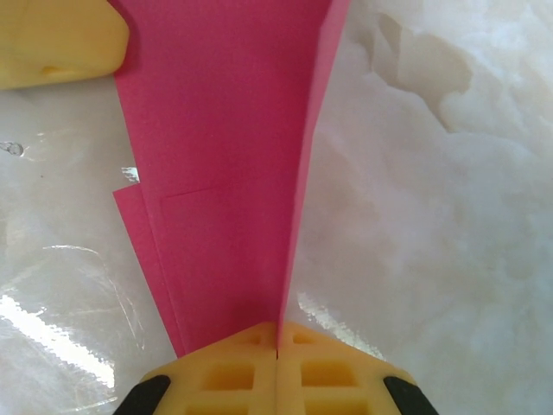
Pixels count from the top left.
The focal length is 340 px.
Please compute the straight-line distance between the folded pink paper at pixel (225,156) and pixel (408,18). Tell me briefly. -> Somewhere around 7.7 cm.
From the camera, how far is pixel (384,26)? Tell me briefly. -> 11.1 cm or so.
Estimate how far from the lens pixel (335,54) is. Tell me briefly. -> 10.7 cm.
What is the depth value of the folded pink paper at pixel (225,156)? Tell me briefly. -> The folded pink paper at pixel (225,156) sits about 10.1 cm away.
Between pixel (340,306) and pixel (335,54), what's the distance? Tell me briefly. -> I'd say 7.9 cm.
